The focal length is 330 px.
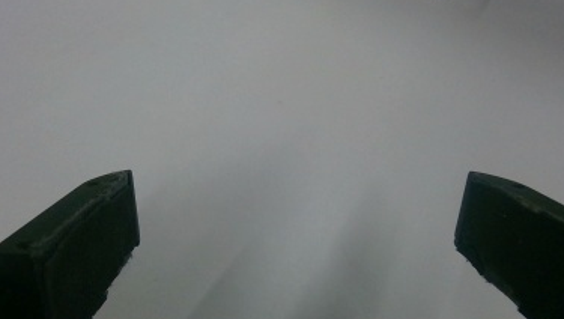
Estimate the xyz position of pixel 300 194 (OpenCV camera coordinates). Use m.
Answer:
(0.009, 0.017, 0.160)

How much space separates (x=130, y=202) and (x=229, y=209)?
0.233ft

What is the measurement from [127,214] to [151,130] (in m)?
0.104

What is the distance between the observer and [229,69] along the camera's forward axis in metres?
0.212

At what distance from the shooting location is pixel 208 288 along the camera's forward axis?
0.426ft

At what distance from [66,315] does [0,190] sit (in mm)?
128

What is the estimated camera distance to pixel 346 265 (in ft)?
0.464

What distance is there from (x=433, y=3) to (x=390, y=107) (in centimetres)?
14.9

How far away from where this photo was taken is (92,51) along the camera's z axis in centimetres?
21.2

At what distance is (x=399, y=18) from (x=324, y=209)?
194mm

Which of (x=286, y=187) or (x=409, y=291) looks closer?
(x=409, y=291)

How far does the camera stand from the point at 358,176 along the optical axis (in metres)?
0.170

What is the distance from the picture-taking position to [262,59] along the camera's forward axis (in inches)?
8.73

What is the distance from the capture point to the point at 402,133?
0.192 meters

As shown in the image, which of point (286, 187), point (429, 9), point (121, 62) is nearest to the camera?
point (286, 187)

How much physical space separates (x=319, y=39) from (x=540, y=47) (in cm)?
17.4

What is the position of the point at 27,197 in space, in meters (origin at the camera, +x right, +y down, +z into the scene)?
(-0.118, 0.018, 0.145)

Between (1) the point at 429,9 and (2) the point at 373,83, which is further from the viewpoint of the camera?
(1) the point at 429,9

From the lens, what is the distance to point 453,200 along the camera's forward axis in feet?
0.549

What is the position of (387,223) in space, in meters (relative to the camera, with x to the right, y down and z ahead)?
(0.049, 0.030, 0.156)

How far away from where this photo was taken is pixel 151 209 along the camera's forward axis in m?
0.148

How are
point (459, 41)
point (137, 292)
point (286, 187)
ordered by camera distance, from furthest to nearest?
point (459, 41) → point (286, 187) → point (137, 292)

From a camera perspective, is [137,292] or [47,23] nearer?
[137,292]
